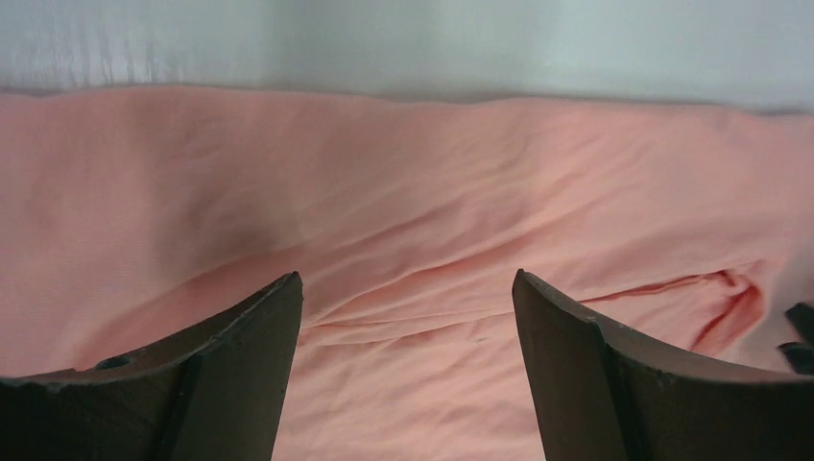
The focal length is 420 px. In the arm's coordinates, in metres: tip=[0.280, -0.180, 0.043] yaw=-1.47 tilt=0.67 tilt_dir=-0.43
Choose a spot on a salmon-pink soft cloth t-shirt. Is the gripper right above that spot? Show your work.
Salmon-pink soft cloth t-shirt: at (184, 192)
Where the gripper would land: (382, 255)
Error right in the picture ≈ -0.070 m
Error up in the picture ≈ 0.033 m
Picture right, in the arm's axes = (cos(yaw), sin(yaw)) = (cos(-1.47), sin(-1.47)) = (0.101, -0.995)
Picture up, in the arm's axes = (-sin(yaw), cos(yaw)) = (0.995, 0.101)
Move = error right × picture right + error up × picture up = -0.070 × (0.101, -0.995) + 0.033 × (0.995, 0.101) = (0.026, 0.073) m
Goal = tip + move = (0.280, -0.180) + (0.026, 0.073) = (0.306, -0.107) m
Length of the move = √(0.026² + 0.073²) = 0.077 m
Lined up (within 0.02 m)? 0.077 ≥ 0.02, so no
